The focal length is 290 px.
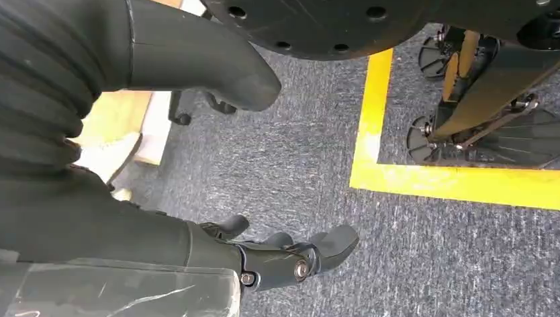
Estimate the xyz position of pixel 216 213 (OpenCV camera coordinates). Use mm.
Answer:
(-211, 182, 966)

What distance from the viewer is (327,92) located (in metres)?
0.80

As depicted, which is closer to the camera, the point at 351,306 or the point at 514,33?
the point at 514,33

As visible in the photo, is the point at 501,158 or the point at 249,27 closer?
the point at 249,27

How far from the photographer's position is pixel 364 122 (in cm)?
69.6

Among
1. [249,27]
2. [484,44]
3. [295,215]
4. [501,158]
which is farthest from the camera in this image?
[295,215]

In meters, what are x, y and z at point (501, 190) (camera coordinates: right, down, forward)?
(0.380, 0.055, 0.494)

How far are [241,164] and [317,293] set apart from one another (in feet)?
1.51

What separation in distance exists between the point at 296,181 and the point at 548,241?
0.51m

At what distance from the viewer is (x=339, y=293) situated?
2.056ft

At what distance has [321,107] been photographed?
2.606 feet

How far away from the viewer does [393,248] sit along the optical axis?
22.88 inches

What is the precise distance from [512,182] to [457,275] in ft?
0.61

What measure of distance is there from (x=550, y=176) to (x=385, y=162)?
27.0cm

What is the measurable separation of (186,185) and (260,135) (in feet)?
1.31

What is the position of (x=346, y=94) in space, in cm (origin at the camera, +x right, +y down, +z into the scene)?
(17.2, -16.6, 75.5)

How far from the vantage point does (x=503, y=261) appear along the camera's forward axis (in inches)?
18.40

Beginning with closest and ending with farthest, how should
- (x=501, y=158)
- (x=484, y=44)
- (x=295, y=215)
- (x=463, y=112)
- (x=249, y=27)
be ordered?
(x=249, y=27), (x=484, y=44), (x=463, y=112), (x=501, y=158), (x=295, y=215)

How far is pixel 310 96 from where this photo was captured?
0.83 metres

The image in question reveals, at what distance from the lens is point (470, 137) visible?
448 millimetres

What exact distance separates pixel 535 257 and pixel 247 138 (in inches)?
29.74

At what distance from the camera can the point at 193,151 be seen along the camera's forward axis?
3.769 feet

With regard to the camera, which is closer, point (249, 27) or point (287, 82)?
point (249, 27)
